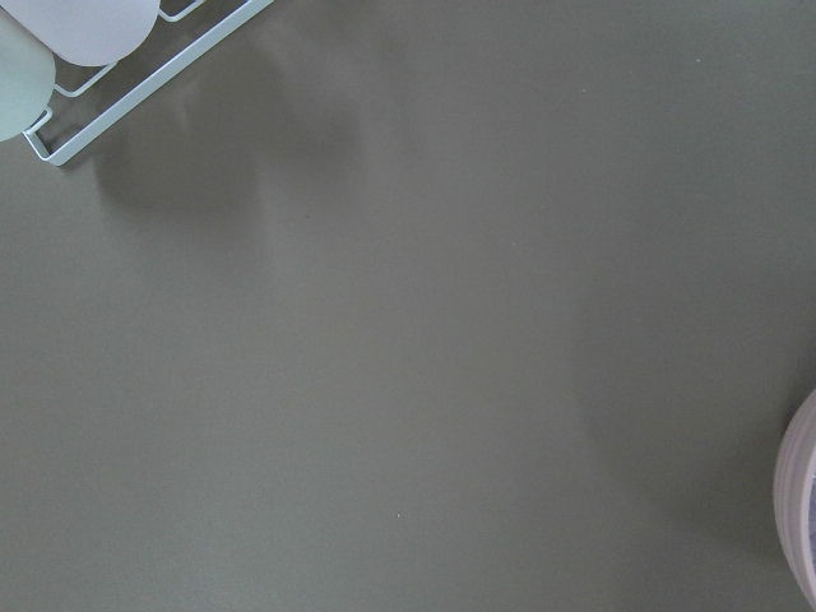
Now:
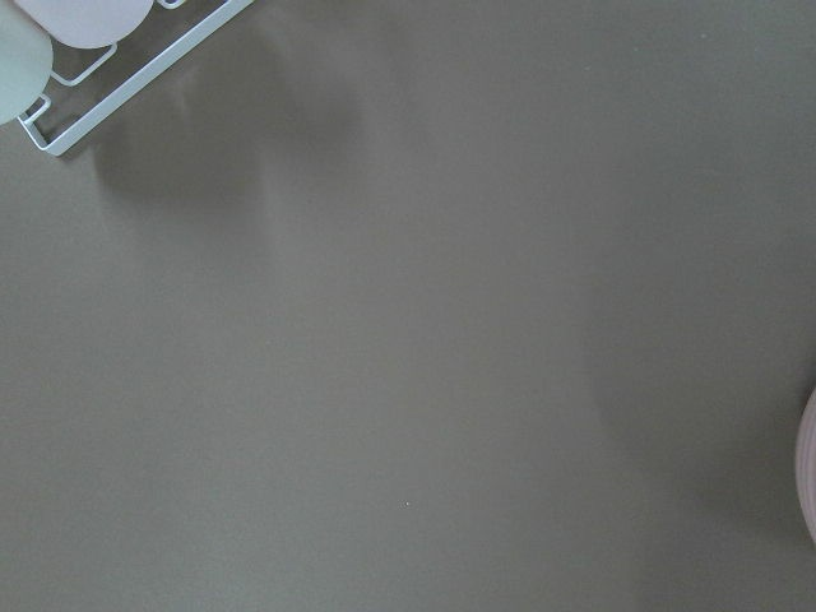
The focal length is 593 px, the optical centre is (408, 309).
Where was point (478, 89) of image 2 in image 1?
[475, 108]
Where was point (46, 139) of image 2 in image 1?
[48, 149]
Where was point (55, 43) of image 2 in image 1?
[58, 60]
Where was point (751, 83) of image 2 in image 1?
[743, 107]
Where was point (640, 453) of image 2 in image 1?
[626, 468]
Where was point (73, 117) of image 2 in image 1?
[75, 128]
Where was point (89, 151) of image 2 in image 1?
[90, 161]
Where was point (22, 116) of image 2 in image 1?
[26, 130]
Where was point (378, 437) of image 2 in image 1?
[370, 449]
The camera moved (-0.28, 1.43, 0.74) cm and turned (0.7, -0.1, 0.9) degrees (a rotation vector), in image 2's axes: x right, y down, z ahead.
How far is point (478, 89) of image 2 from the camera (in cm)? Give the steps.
Same point in image 1: (475, 108)
Lens distortion: small
Corrected for the turn = (475, 108) rotated by (-0.7, 0.1, -0.9) degrees = (473, 115)
Parallax in y = 115 - 89 = 26 px
Pixels from centre = 115 - 309 = -194 px
Depth = (focal length · move down - pixels from centre · move ahead) / parallax = (593 · 1.43 - (-194) · 0.74) / 26 = (847.99 - (-143.56)) / 26 = 991.55 / 26 = 38.1 cm
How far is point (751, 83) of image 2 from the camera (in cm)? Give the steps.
Same point in image 1: (743, 107)
Lens distortion: small
Corrected for the turn = (743, 107) rotated by (-0.7, 0.1, -0.9) degrees = (740, 110)
Parallax in y = 110 - 83 = 27 px
Pixels from centre = 110 - 309 = -199 px
Depth = (focal length · move down - pixels from centre · move ahead) / parallax = (593 · 1.43 - (-199) · 0.74) / 27 = (847.99 - (-147.26)) / 27 = 995.25 / 27 = 36.9 cm
